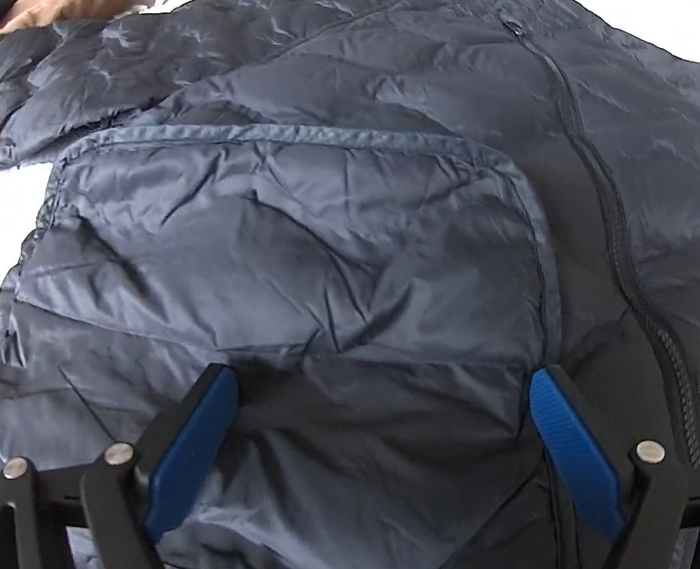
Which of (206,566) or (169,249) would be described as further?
(169,249)

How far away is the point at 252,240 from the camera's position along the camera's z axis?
0.134m

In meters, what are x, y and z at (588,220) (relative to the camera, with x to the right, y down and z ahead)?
(0.100, -0.026, 0.150)

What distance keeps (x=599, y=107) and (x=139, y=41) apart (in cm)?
31.2

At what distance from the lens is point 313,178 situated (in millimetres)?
142

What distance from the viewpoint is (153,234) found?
14.2 centimetres

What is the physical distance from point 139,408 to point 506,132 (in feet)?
0.629

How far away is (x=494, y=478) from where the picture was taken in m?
0.101

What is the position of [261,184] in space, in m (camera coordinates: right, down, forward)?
(-0.033, -0.037, 0.145)

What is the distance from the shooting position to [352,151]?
0.142 meters

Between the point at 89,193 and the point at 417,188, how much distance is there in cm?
13.9

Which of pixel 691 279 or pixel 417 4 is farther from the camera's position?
pixel 417 4

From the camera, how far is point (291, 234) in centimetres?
13.6

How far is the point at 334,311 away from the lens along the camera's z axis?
12.4cm

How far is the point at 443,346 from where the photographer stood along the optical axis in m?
0.118

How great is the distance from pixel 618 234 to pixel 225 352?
163mm

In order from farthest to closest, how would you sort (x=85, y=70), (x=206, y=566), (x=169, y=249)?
(x=85, y=70), (x=169, y=249), (x=206, y=566)
